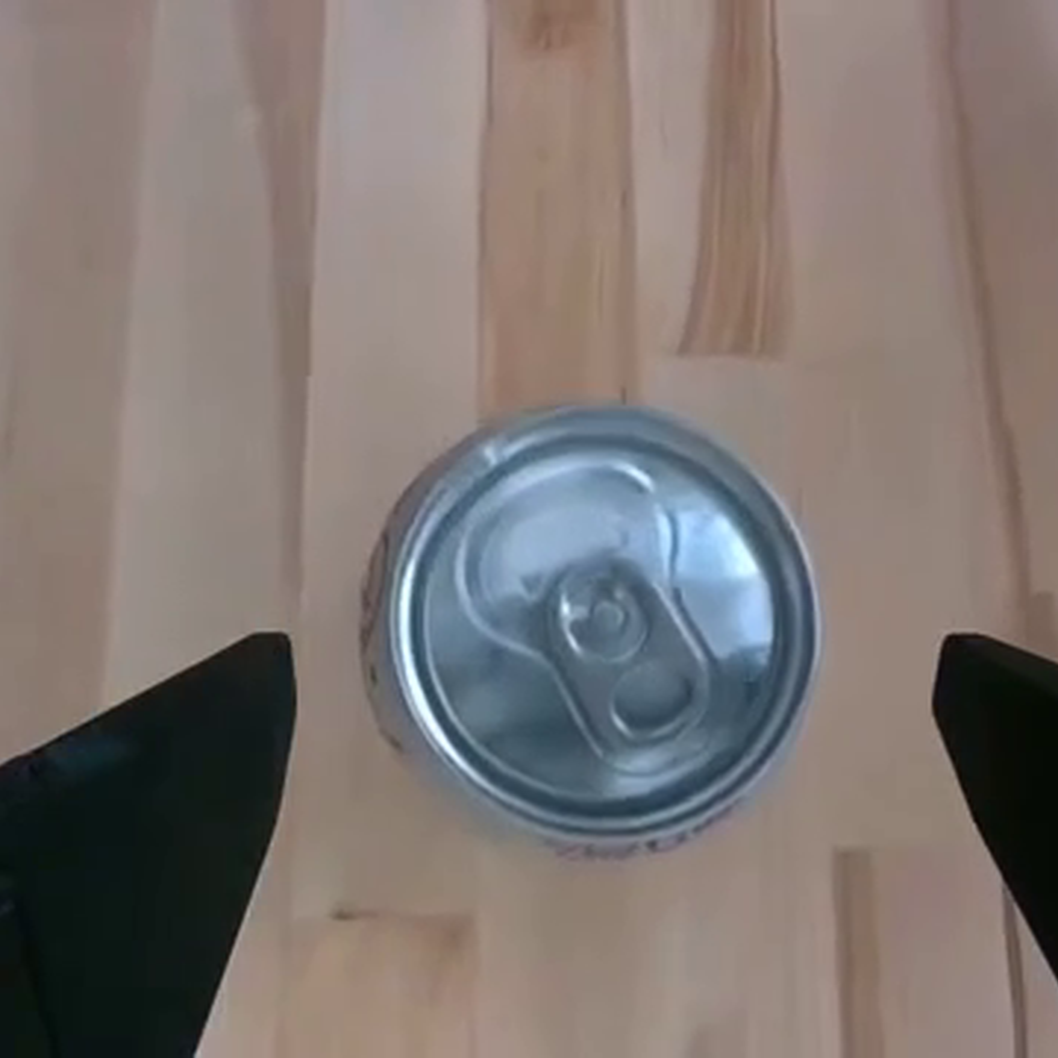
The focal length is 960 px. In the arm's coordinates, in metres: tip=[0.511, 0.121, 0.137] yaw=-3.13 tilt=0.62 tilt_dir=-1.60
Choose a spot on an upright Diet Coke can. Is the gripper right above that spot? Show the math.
Upright Diet Coke can: at (601, 624)
Where the gripper would land: (633, 686)
Gap right in the picture ≈ -0.004 m
Gap up in the picture ≈ 0.007 m
Picture right, in the arm's axes = (cos(yaw), sin(yaw)) = (cos(-3.13), sin(-3.13)) = (-1.000, -0.012)
Picture up, in the arm's axes = (-sin(yaw), cos(yaw)) = (0.012, -1.000)
Move = gap right × picture right + gap up × picture up = -0.004 × (-1.000, -0.012) + 0.007 × (0.012, -1.000) = (0.004, -0.007) m
Goal = tip + move = (0.511, 0.121) + (0.004, -0.007) = (0.515, 0.114) m
Length of the move = √(0.004² + (-0.007)²) = 0.008 m
Lined up (within 0.02 m)? 0.008 < 0.02, so yes
